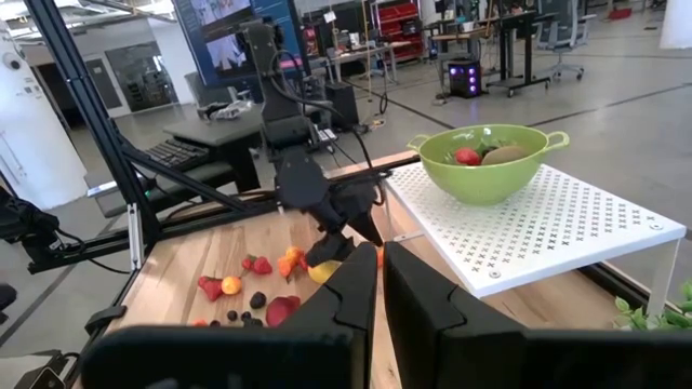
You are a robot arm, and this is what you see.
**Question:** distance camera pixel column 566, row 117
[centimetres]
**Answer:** 328.4

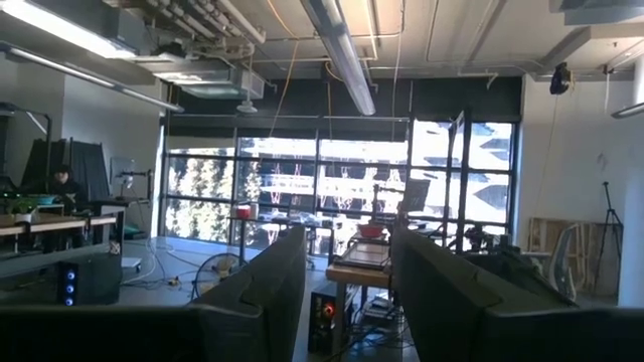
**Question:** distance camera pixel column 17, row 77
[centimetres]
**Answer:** 384.9

